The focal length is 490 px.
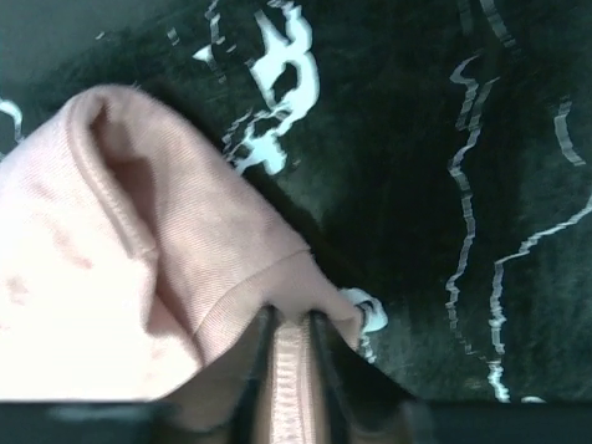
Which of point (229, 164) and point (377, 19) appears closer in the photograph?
point (377, 19)

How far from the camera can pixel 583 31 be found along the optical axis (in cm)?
11.0

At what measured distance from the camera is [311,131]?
0.13 m

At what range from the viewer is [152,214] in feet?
0.45

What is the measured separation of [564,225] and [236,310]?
0.09 m

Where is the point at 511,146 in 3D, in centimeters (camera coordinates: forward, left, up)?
(12.2, -5.4, 1.9)

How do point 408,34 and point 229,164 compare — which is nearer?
point 408,34

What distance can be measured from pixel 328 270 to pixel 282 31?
0.218ft

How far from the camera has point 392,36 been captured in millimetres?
119

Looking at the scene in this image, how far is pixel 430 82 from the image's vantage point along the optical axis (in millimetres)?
121

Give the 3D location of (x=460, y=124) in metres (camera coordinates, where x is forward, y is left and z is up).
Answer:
(0.123, -0.041, 0.024)

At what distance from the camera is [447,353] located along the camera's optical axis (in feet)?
0.48

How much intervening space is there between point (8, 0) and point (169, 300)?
95 mm

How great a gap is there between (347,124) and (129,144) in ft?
0.19

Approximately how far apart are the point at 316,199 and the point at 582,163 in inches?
2.66

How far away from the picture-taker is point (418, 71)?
4.75 inches

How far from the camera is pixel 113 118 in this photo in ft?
0.43

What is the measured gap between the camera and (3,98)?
150 mm

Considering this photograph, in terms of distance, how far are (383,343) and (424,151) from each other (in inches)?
2.40

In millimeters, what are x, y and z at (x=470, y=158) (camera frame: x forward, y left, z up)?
(125, -44, 16)
